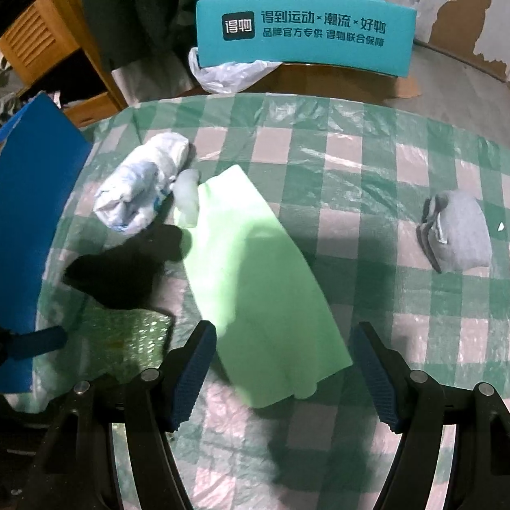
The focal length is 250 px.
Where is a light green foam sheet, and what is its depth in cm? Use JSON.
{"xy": [252, 281], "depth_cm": 17.1}
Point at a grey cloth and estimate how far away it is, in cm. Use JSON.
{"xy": [455, 241], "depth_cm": 12.8}
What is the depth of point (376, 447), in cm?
13.1
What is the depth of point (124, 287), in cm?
14.6
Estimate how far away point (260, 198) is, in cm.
18.4
